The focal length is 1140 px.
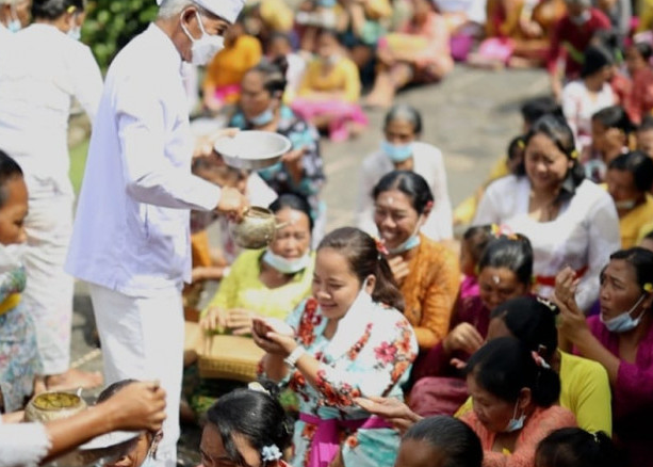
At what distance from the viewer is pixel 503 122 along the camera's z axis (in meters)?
11.5

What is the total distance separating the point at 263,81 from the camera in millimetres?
7013

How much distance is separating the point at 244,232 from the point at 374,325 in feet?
2.04

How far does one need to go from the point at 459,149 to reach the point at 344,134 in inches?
43.3

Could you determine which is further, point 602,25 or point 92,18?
point 602,25

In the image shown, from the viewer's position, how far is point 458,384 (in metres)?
4.87

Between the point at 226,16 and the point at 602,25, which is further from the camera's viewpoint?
the point at 602,25

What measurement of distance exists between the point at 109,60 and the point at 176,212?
5.68m

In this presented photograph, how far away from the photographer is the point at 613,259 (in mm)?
4837

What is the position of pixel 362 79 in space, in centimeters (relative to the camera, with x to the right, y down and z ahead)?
(40, -172, 1278)

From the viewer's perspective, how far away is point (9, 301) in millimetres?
5194

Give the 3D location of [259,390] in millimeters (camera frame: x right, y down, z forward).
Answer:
(-230, 538, 3928)

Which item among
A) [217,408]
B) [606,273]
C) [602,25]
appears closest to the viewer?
[217,408]

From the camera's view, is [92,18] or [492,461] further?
[92,18]

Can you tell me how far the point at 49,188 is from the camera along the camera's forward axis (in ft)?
17.9

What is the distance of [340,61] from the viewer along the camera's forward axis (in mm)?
11080

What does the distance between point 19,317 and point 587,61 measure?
16.8ft

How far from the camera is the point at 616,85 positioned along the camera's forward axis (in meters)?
9.37

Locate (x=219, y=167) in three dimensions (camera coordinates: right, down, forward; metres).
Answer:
(-0.57, -0.35, 6.11)

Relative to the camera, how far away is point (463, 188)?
963 centimetres

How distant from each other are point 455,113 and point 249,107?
5.07 meters

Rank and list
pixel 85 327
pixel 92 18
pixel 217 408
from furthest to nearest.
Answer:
pixel 92 18 > pixel 85 327 > pixel 217 408

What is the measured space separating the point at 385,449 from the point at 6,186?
6.16 ft
